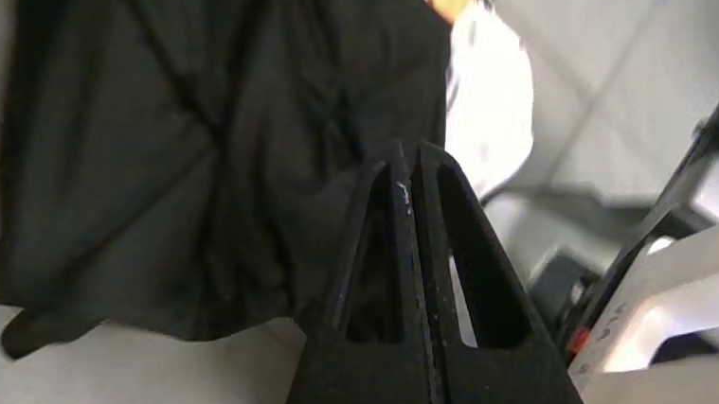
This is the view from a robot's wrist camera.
pixel (232, 295) depth (from camera): 0.45 metres.
pixel (295, 302) depth value: 0.45 metres.
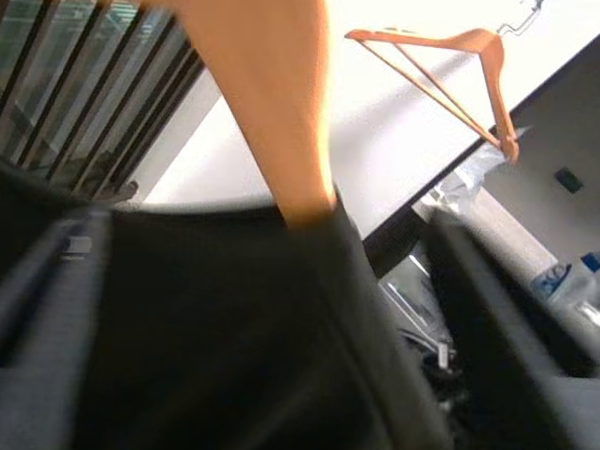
pixel (163, 36) depth (from camera): 1.21 metres.
pixel (106, 94) depth value: 1.22 metres.
